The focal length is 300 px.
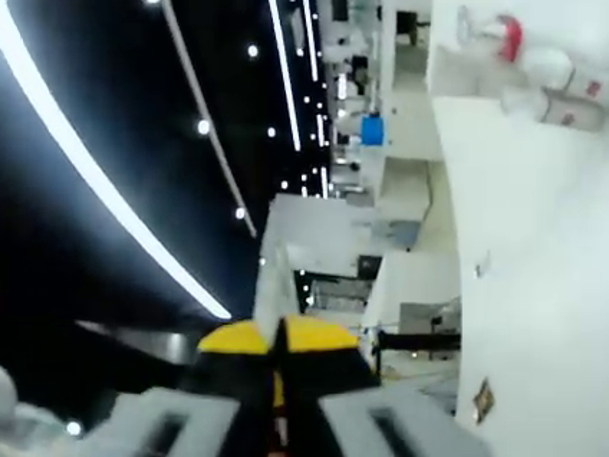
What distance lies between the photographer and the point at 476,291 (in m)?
0.50

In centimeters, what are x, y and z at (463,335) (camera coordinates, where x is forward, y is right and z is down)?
(52.0, 31.9, 22.5)

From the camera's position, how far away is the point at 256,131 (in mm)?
4552

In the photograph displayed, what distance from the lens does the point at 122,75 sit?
1935 millimetres

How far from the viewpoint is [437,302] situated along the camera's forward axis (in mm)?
1886

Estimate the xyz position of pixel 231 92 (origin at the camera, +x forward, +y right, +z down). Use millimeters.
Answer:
(3686, -972, -1825)

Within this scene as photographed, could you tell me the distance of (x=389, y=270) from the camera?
2038mm

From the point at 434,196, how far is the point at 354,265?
1.91m

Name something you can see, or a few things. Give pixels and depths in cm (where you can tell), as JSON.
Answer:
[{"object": "red cap", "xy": [510, 38], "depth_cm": 15.3}, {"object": "white bench", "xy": [565, 273]}]

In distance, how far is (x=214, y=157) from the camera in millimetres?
3617

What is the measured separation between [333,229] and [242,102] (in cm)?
241.5

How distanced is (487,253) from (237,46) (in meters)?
4.20

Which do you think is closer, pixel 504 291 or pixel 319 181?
pixel 504 291

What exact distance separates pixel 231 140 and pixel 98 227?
233.9 cm

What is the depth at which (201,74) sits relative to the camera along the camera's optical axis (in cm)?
298.2

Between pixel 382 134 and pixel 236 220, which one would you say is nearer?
pixel 382 134

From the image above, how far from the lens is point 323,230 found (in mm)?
4848

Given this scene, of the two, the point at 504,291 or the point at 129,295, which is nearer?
the point at 504,291
